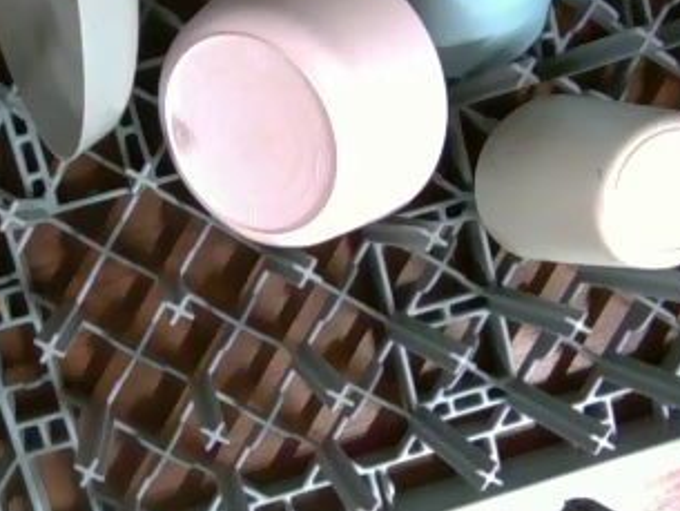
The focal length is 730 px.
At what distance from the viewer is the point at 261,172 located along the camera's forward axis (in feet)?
0.931

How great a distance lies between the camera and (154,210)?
360 mm

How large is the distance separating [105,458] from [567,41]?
1.014 feet

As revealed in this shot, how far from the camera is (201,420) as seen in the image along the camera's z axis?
33.4 centimetres

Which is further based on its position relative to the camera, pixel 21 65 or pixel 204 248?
pixel 204 248

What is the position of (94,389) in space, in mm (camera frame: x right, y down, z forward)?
(-128, 70, 362)

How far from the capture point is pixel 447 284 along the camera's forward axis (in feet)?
1.307

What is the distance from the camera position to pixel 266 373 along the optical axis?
1.263ft

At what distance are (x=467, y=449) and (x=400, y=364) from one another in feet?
0.175

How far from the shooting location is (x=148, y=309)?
365 mm

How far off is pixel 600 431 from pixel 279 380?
0.152 m

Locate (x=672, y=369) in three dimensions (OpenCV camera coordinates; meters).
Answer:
(0.177, 0.062, 0.430)

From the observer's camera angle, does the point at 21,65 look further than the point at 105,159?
No

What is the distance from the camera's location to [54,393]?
1.150 ft

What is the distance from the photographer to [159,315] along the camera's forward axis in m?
0.351

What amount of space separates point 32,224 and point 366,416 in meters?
0.203

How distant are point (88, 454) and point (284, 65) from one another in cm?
20.4

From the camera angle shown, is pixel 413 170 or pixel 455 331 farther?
pixel 455 331

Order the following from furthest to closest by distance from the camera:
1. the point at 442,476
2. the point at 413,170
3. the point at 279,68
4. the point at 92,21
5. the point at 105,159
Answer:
the point at 442,476 > the point at 105,159 > the point at 413,170 > the point at 279,68 > the point at 92,21

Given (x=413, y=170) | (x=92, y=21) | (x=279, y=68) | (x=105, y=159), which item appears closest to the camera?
(x=92, y=21)

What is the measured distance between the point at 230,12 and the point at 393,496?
266mm

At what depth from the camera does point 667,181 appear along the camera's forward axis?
28.9 centimetres

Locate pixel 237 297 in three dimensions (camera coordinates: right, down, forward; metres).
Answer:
(-0.055, 0.022, 0.379)
